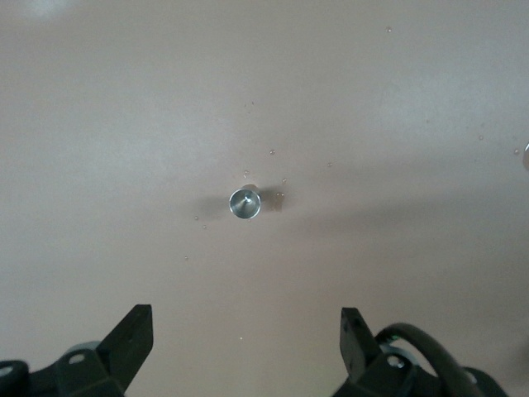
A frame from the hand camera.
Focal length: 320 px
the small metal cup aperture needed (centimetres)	5.8
